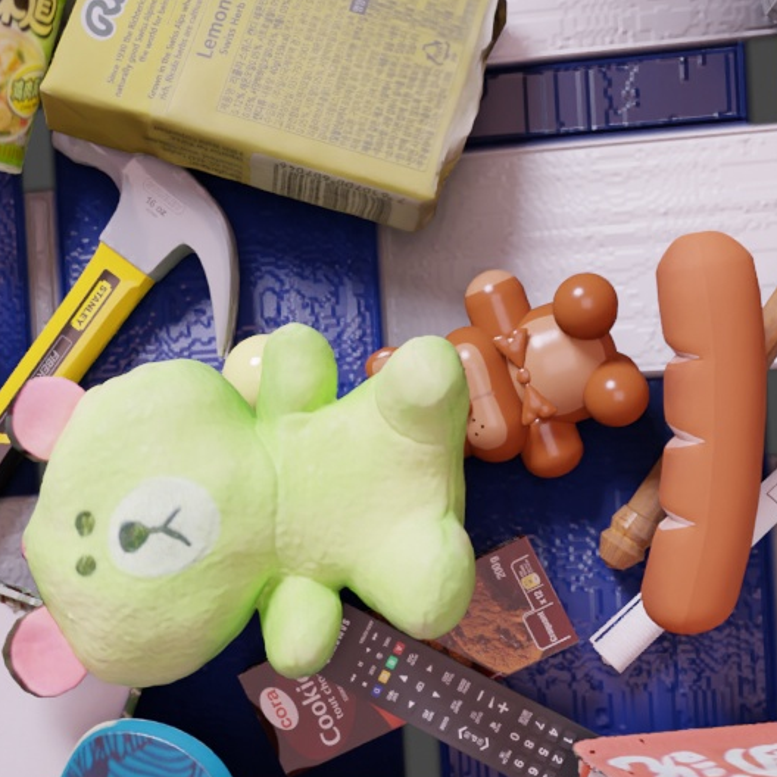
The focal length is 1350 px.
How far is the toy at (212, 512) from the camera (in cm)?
56.0
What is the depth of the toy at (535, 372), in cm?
58.5
